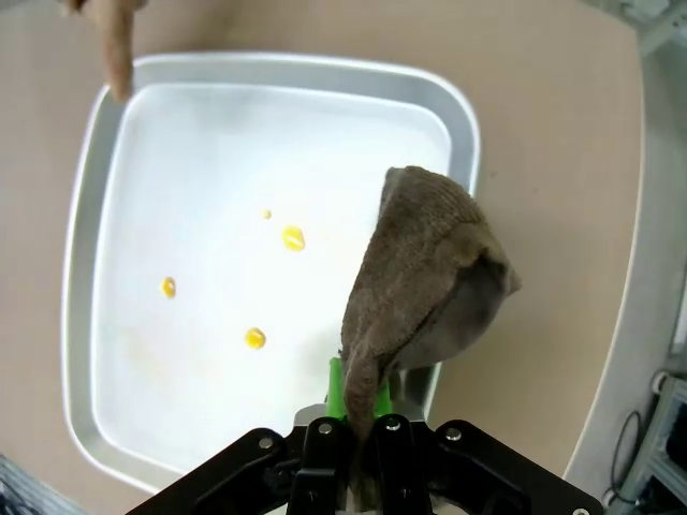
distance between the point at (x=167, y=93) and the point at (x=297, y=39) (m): 0.113
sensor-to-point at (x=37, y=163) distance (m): 0.299
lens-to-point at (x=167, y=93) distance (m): 0.276
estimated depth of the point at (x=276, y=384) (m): 0.278
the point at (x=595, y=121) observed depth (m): 0.241
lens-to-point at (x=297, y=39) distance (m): 0.264
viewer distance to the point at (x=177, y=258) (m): 0.281
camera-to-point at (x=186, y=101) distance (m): 0.275
